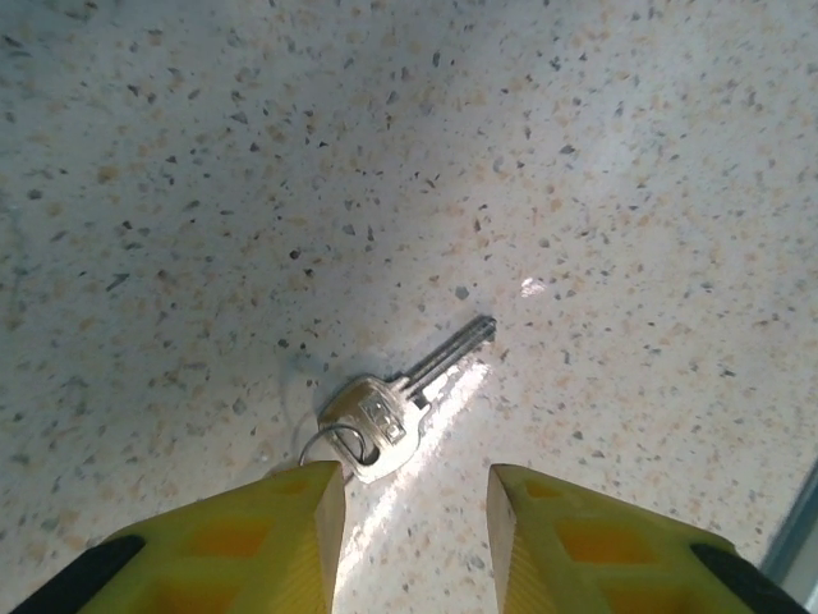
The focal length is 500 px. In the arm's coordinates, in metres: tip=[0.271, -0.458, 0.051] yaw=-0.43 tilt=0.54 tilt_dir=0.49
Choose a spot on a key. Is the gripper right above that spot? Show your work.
Key: pixel (376, 408)
Going straight down, the gripper lands at: (369, 434)
Gap right in the image ≈ 0.002 m
Gap up in the image ≈ 0.006 m
Image right, in the arm's axes = (cos(yaw), sin(yaw)) = (cos(-0.43), sin(-0.43)) = (0.909, -0.417)
Image up, in the arm's axes = (-sin(yaw), cos(yaw)) = (0.417, 0.909)
Move = gap right · image right + gap up · image up = 0.002 · (0.909, -0.417) + 0.006 · (0.417, 0.909) = (0.004, 0.005) m
Goal = tip + move = (0.271, -0.458) + (0.004, 0.005) = (0.275, -0.453) m
Distance to move = √(0.004² + 0.005²) = 0.006 m
Lined up (within 0.02 m)? 0.006 < 0.02, so yes
